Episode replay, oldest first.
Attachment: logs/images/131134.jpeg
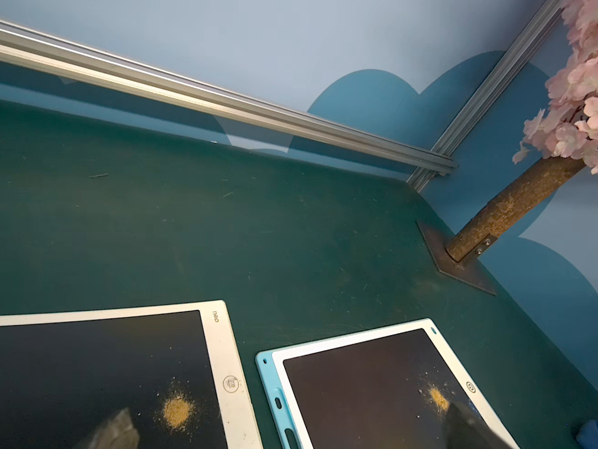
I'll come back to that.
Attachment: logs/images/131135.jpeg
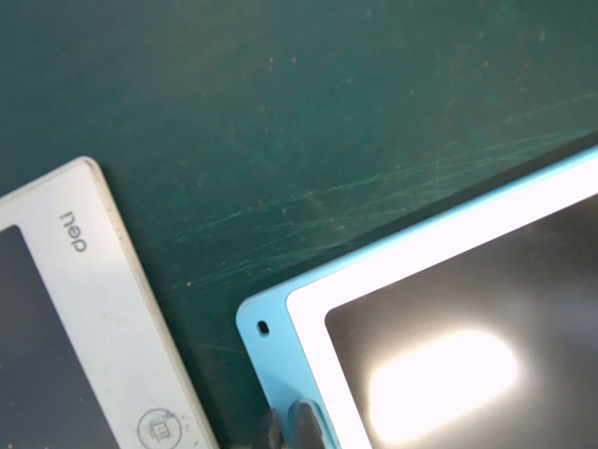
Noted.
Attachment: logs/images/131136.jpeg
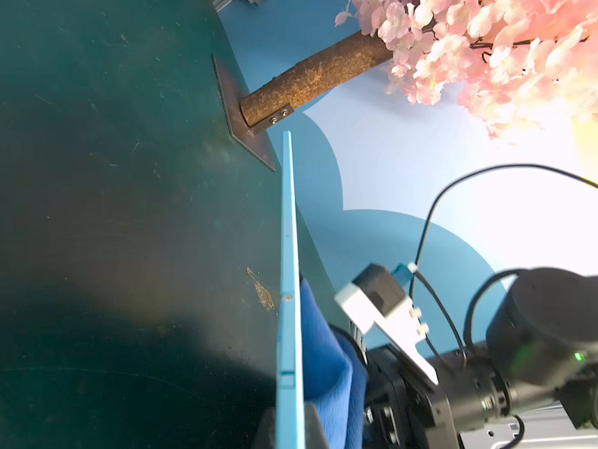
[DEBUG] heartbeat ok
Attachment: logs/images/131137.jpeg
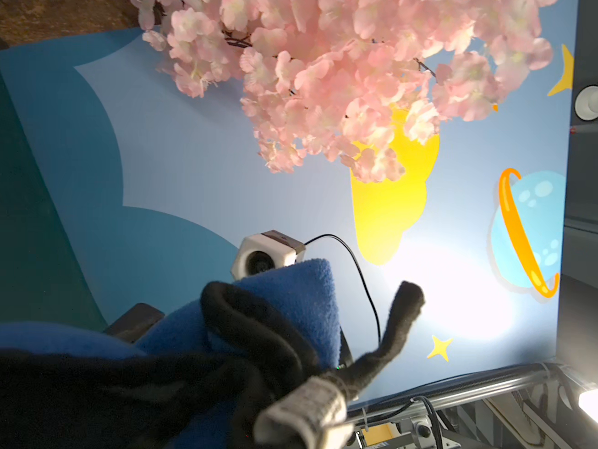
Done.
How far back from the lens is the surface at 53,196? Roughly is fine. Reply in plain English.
Roughly 0.48 m from the viewpoint.

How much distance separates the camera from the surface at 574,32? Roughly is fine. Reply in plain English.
I'd say 0.55 m.

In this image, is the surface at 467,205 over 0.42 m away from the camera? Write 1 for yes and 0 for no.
1

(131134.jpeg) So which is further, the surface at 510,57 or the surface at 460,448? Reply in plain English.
Looks like the surface at 510,57.

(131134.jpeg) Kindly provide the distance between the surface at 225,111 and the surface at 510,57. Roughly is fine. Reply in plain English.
They're about 0.58 m apart.

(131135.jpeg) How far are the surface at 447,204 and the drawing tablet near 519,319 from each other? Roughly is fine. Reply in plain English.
It comes to 0.04 m.

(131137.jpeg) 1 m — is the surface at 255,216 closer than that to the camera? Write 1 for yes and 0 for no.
1

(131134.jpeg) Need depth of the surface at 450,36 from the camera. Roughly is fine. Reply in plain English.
Roughly 0.55 m from the viewpoint.

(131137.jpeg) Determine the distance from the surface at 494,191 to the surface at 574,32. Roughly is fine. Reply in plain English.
Around 0.27 m.

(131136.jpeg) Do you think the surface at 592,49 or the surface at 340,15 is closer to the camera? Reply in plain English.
The surface at 592,49 is nearer.

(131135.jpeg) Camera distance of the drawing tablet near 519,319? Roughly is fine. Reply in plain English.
I'd say 0.09 m.

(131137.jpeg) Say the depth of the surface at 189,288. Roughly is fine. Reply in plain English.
It's 0.56 m away.

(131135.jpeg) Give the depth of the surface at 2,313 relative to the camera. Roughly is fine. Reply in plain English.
That's 0.09 m.

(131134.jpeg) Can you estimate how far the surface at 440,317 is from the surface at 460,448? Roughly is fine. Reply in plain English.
~0.41 m

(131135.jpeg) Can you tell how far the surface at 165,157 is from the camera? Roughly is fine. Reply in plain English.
The depth is 0.09 m.

